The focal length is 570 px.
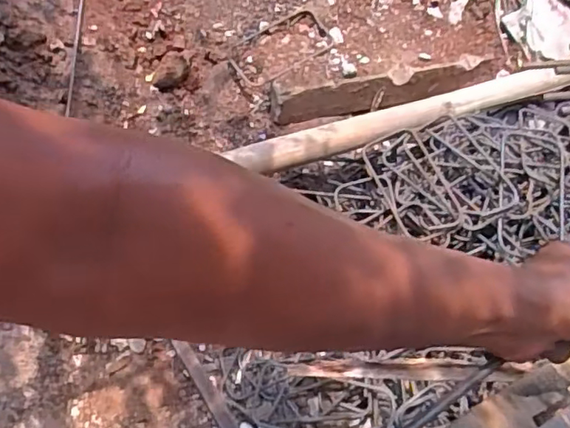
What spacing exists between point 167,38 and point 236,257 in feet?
3.899

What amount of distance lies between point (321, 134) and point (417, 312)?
35.32 inches

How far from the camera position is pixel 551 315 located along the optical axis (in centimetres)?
35.8

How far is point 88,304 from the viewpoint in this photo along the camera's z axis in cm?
21.8

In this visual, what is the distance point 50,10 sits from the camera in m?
1.244

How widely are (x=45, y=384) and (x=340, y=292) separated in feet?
3.289

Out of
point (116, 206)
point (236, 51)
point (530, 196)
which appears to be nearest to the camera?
point (116, 206)

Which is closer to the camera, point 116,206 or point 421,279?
point 116,206

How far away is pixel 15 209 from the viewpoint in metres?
0.179

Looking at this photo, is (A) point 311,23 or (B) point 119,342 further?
(A) point 311,23

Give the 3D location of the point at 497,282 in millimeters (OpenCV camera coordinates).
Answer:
(128, 42, 346)

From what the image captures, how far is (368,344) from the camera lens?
316 millimetres

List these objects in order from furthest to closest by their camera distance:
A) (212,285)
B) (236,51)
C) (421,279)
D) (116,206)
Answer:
1. (236,51)
2. (421,279)
3. (212,285)
4. (116,206)

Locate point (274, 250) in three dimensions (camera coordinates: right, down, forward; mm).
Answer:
(-5, 15, 243)

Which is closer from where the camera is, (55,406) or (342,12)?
(55,406)

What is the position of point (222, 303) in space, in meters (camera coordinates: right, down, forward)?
(-0.027, 0.039, 0.247)

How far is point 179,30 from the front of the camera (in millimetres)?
1346

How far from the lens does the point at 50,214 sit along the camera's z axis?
18.8cm

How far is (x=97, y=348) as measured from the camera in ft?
3.718

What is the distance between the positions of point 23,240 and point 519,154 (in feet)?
4.033

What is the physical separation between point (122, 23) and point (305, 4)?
433 mm

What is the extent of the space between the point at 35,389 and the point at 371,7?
1.203 metres

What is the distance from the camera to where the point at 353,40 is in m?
1.408
